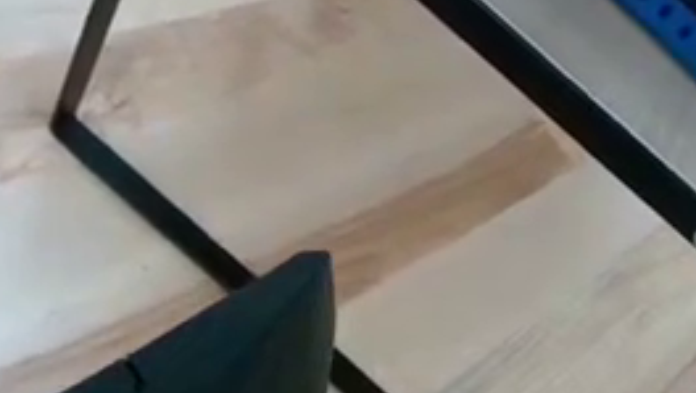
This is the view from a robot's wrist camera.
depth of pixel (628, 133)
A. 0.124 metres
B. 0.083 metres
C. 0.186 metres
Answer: C. 0.186 metres
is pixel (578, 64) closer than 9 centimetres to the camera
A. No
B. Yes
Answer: A. No
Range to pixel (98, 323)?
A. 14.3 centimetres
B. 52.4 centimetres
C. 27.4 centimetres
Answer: C. 27.4 centimetres
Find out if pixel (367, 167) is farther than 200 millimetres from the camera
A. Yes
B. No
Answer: A. Yes
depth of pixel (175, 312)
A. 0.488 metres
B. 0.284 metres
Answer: B. 0.284 metres
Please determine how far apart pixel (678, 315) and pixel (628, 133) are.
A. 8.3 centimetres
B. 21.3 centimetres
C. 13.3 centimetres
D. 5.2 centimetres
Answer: B. 21.3 centimetres
